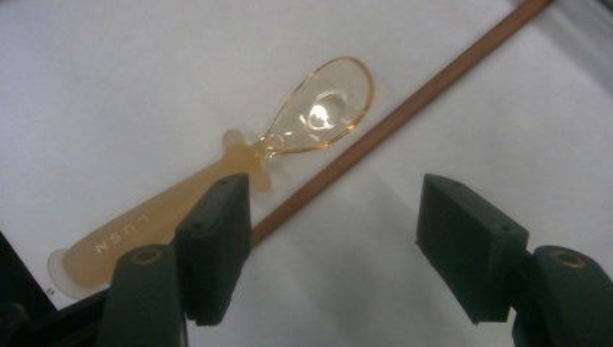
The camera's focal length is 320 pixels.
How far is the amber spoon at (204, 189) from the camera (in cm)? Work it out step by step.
True size ≈ 14.9 cm
Edge pixels: (62, 289), (369, 75)
Size in the image = √((369 − 62)² + (289 − 75)²) = 374 px
Distance from the camera = focal length × true size ÷ size in the image = 320 × 14.9 ÷ 374 = 12.7 cm
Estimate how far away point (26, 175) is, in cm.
12.8
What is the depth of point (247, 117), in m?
0.128
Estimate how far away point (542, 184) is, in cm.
12.2
